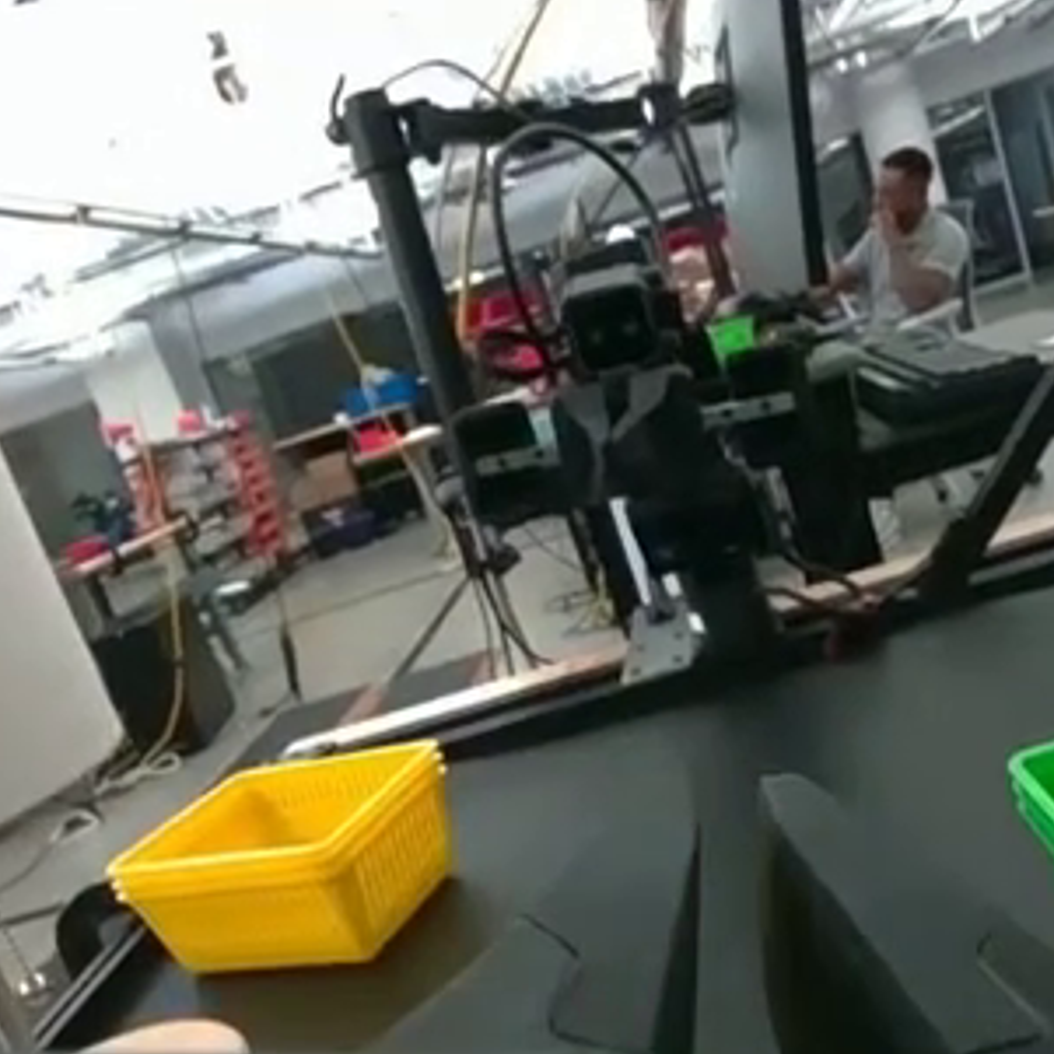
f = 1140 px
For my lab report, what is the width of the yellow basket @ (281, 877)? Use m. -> About 0.171 meters.
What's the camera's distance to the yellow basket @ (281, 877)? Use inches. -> About 21.3 inches.
